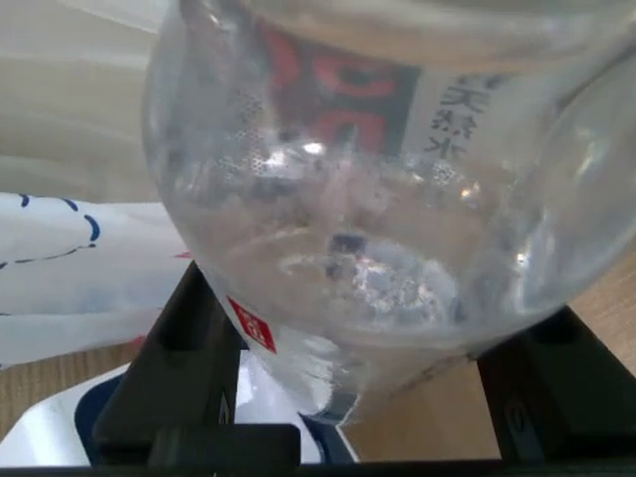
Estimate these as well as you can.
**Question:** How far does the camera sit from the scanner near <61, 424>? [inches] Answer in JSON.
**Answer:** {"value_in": 5.4}

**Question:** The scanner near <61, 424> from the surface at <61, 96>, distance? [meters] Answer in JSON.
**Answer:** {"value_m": 0.196}

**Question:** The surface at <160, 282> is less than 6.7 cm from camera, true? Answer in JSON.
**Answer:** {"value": false}

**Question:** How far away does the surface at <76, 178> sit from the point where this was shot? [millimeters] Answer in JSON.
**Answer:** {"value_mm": 249}

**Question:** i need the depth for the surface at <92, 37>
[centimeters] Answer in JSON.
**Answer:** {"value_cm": 23.9}

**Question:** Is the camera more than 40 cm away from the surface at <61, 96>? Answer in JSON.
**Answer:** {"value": false}

